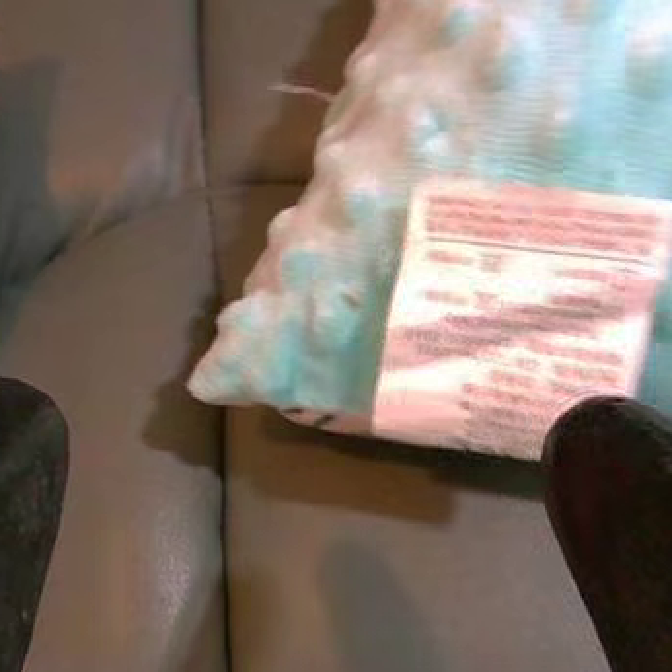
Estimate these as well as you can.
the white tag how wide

5.2 centimeters

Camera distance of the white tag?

16.7 centimeters

